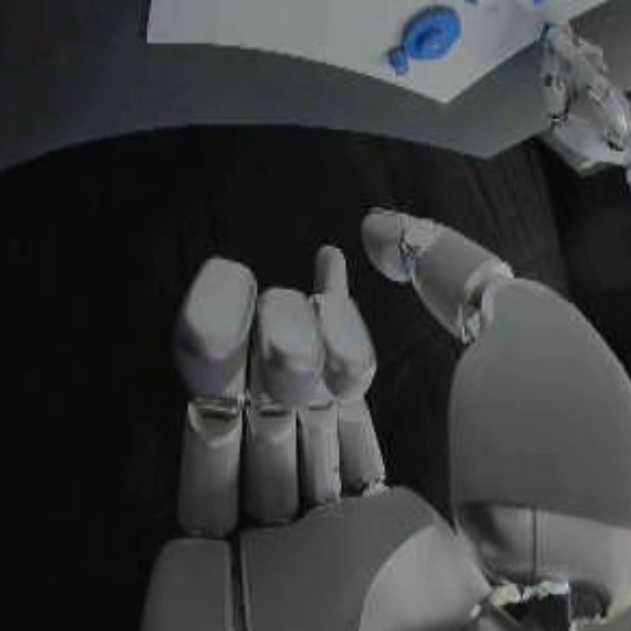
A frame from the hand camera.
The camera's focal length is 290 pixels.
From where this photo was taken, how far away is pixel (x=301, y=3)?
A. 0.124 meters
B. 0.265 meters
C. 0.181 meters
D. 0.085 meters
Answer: C
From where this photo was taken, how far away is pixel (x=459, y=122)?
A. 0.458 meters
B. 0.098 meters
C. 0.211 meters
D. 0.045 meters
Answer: A
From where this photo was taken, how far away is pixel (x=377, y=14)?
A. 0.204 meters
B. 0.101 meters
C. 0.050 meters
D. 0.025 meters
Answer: A
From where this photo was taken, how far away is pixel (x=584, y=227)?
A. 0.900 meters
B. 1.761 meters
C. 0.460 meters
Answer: B
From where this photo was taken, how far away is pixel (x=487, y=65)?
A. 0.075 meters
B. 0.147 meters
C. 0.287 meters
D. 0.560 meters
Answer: C
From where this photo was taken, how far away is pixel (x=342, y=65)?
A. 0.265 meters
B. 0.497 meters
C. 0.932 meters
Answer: A
